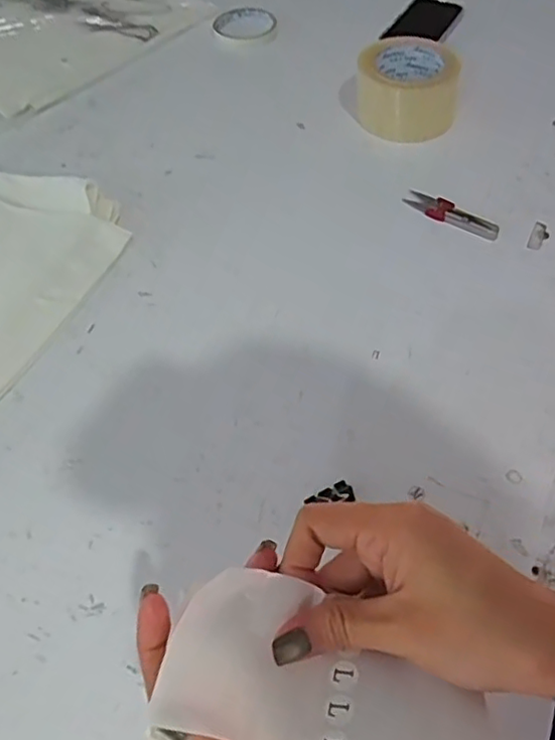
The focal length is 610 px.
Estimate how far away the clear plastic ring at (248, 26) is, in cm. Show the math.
Edges: (212, 24), (277, 24)
True span ≈ 8.7 cm
Apparent span = 277 - 212 = 65 px
Distance = focal length · true span / apparent span = 610 · 8.7 / 65 = 81.6 cm
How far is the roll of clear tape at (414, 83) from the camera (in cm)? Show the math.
Edges: (408, 36), (408, 143)
True span ≈ 12.0 cm
Apparent span = 143 - 36 = 107 px
Distance = focal length · true span / apparent span = 610 · 12.0 / 107 = 68.4 cm
